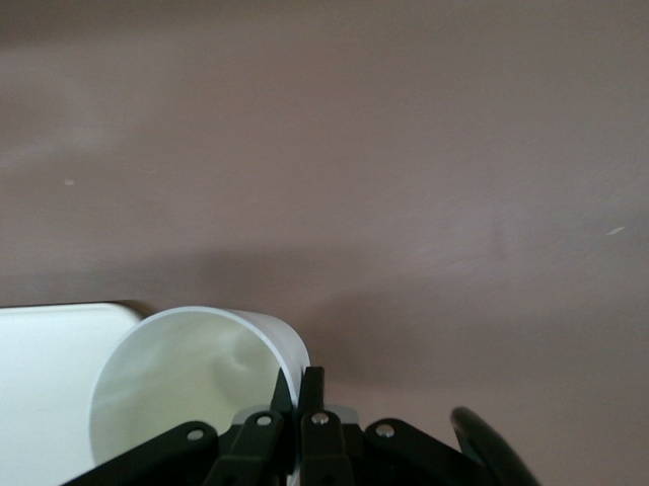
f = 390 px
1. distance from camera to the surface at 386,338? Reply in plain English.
26.8 centimeters or so.
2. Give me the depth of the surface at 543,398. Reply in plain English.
Its depth is about 25.9 centimeters.
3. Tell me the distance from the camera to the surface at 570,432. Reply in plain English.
About 25.7 centimeters from the camera.
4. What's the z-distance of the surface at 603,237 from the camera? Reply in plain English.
Maybe 25.9 centimeters.
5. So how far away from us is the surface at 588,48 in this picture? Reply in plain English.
About 26.3 centimeters from the camera.
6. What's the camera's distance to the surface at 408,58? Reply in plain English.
27.2 centimeters.
